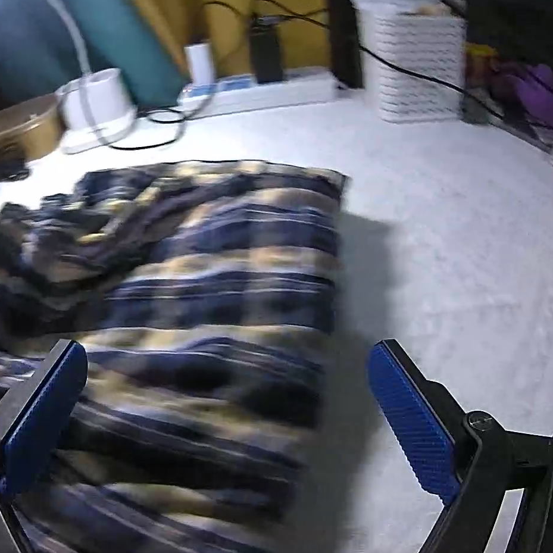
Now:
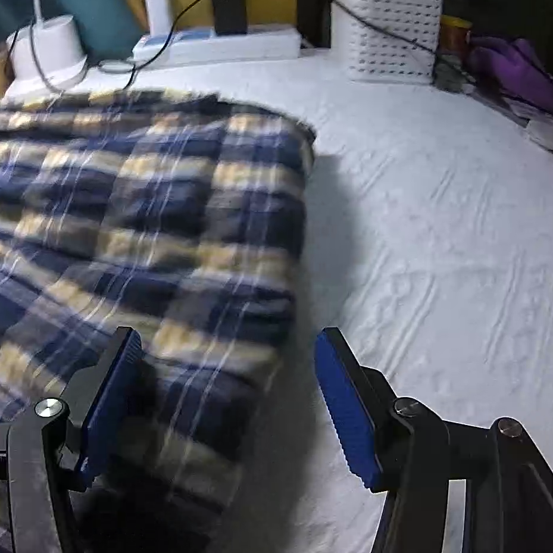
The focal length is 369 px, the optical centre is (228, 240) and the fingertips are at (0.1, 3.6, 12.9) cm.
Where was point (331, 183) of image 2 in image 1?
[367, 230]
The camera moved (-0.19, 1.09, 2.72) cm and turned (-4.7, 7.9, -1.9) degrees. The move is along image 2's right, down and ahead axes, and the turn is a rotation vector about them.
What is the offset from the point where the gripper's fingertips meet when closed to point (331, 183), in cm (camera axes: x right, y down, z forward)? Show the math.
Same point in image 1: (367, 230)
Lens distortion: too large to triangulate
Depth ≈ 21.9 cm
Right of the camera ≈ 6.4 cm
Down from the camera ≈ -3.6 cm
Offset = (right, down, depth) - fingertips = (6.4, -3.6, 21.9) - (0.1, 3.6, 12.9) = (6.3, -7.2, 9.0) cm
Between the fingers? no
